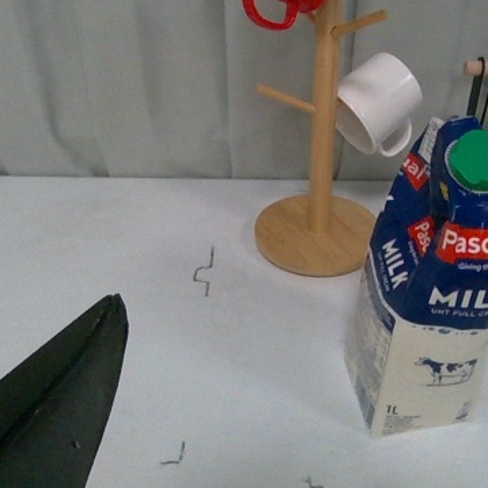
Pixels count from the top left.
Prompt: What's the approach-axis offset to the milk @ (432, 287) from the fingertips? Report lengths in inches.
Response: The milk @ (432, 287) is 5.7 inches ahead.

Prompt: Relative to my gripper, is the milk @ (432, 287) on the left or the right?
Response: Confirmed: right.

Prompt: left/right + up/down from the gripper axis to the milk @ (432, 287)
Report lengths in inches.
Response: You'd move 2.6 inches right and 4.7 inches down.

